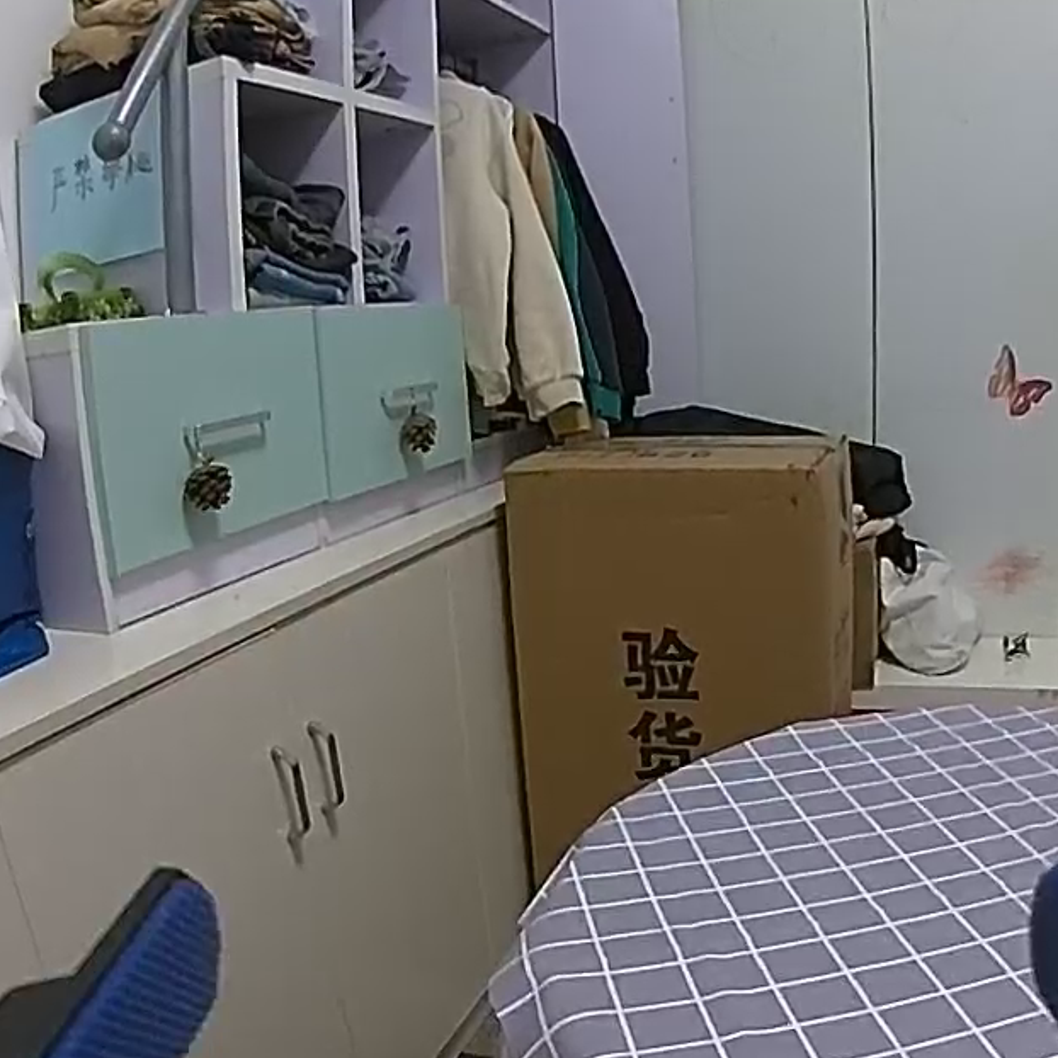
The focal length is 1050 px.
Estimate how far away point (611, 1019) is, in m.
0.465
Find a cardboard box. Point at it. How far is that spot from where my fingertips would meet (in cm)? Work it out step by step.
Where the fingertips would meet: at (615, 852), depth: about 13.1 cm
Cardboard box: at (681, 579), depth: about 139.1 cm
Forward = object depth - fingertip depth = 139.1 - 13.1 = 126.0 cm
Right of the fingertips: about 8.5 cm
Down from the fingertips: about -3.6 cm
Total distance = sqrt(forward^2 + right^2 + down^2) = sqrt(126.0^2 + 8.5^2 + (-3.6)^2) = 126.3 cm
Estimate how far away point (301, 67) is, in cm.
119.1
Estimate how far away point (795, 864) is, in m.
0.600
